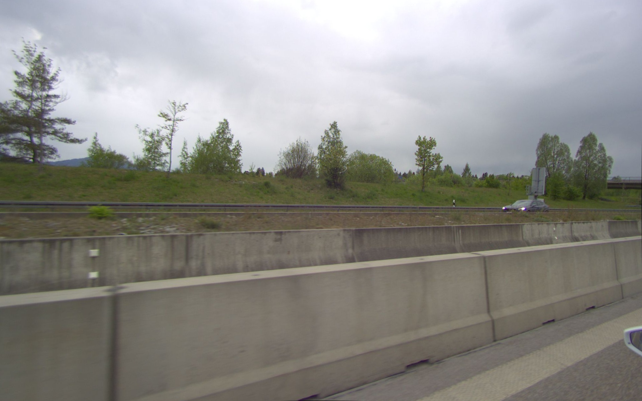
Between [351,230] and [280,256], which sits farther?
[351,230]

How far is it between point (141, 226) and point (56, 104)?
72.1 feet

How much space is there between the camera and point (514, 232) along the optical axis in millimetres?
10853

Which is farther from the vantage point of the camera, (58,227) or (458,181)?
(458,181)

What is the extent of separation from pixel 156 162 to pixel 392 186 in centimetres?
2645

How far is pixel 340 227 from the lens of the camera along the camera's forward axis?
7.62 meters

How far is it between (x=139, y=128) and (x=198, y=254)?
31.6m

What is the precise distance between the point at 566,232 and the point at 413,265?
29.2ft

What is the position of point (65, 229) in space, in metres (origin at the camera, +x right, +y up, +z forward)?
(-4.16, -0.42, 5.31)

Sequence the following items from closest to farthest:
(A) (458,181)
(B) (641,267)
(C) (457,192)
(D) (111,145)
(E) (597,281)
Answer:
(E) (597,281) < (B) (641,267) < (D) (111,145) < (C) (457,192) < (A) (458,181)

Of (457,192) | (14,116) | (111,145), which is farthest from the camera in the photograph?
(457,192)

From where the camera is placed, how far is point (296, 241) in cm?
665

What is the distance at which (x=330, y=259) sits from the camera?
6994 mm

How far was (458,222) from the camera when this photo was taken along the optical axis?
10.1 metres

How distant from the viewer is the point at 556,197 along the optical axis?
63476 mm

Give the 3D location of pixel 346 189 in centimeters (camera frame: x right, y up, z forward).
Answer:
(235, 128, 3372)

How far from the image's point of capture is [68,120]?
26.5 metres

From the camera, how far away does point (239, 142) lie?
33.5 metres

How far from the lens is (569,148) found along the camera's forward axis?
7323 centimetres

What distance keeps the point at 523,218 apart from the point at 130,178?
79.9 ft

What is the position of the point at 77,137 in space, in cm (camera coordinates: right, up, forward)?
(-1990, 507, 2664)

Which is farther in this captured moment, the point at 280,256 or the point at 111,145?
the point at 111,145

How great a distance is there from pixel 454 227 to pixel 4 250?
9.31m
